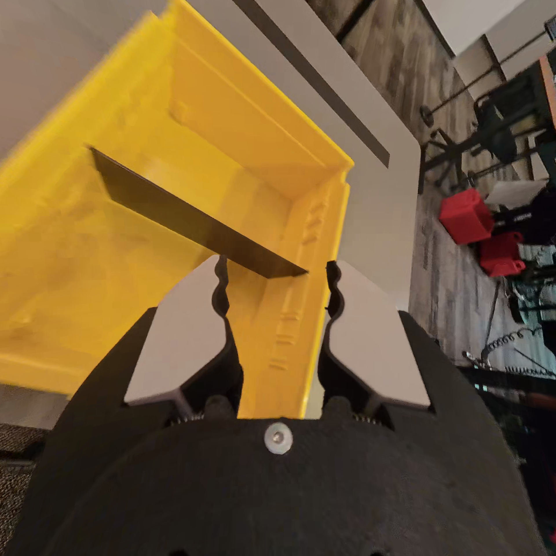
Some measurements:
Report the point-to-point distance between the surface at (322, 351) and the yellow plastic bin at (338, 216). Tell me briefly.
The distance is about 19.5 cm.

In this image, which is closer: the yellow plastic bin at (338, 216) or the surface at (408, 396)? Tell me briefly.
It's the surface at (408, 396).

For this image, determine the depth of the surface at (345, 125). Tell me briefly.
Looks like 45.9 cm.

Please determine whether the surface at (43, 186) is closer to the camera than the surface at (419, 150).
yes

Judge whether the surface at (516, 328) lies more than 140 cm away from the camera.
yes

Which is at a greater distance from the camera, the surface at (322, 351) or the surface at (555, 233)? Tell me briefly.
The more distant is the surface at (555, 233).

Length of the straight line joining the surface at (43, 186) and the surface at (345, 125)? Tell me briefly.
Approximately 48.7 cm.

